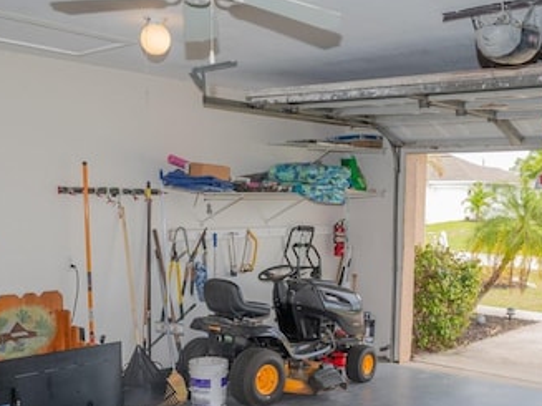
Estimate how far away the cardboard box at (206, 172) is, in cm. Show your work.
Endpoints: (187, 167), (231, 173)
True size: about 36.0 cm
Size in pixels = sqrt((231 - 187)^2 + (173 - 167)^2) = 44 px
Focal length: about 660 px
Depth = focal length * true size / size in pixels = 660 * 36.0 / 44 = 540.0 cm
